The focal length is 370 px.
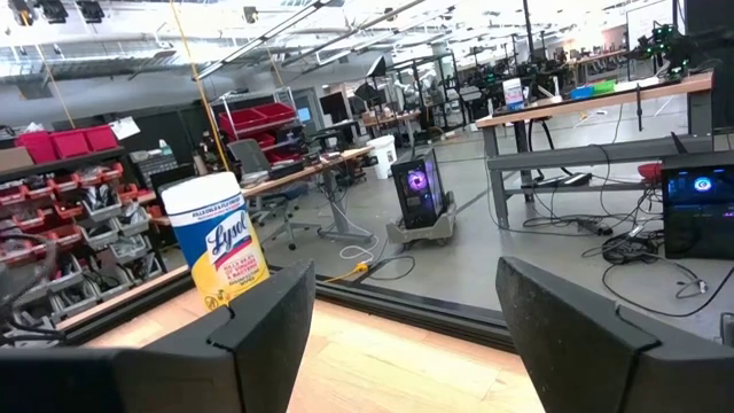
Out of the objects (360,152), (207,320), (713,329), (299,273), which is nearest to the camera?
(207,320)

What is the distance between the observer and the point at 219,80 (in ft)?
15.260

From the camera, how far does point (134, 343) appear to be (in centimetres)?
56.5

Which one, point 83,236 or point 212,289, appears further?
point 83,236

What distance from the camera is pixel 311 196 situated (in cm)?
445.4

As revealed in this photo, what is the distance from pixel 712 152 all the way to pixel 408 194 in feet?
5.153

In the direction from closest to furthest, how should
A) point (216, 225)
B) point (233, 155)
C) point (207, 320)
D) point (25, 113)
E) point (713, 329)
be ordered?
point (207, 320) < point (216, 225) < point (713, 329) < point (233, 155) < point (25, 113)

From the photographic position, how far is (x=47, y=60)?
3.765m

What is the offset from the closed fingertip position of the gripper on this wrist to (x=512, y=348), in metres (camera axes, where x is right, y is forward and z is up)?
(0.123, 0.240, -0.112)

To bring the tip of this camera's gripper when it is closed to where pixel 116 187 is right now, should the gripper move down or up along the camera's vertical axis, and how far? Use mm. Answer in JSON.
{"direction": "up", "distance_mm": 133}

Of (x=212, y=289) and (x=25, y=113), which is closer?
(x=212, y=289)

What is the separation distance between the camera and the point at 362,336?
436mm

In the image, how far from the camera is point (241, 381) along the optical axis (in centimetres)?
6.1

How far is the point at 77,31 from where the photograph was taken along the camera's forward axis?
3.582m

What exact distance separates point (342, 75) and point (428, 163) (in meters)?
2.894

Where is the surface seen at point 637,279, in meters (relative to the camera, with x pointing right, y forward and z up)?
(1.248, 1.728, -0.327)

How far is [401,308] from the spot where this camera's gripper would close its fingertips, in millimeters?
357

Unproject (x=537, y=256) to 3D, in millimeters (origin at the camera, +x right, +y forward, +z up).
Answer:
(968, 2147, -272)

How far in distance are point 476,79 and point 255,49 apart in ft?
9.193

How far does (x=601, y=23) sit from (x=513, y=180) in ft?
8.650

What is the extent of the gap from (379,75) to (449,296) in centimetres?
345.2

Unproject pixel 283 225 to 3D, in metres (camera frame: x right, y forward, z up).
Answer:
(-0.840, 3.682, -0.161)

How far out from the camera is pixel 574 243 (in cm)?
217.7

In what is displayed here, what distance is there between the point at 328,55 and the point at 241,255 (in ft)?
15.705

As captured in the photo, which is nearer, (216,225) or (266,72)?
(216,225)

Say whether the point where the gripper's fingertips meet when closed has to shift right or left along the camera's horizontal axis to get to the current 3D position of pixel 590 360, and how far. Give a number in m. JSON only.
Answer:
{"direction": "right", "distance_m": 0.030}

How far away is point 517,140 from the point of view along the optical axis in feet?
8.008
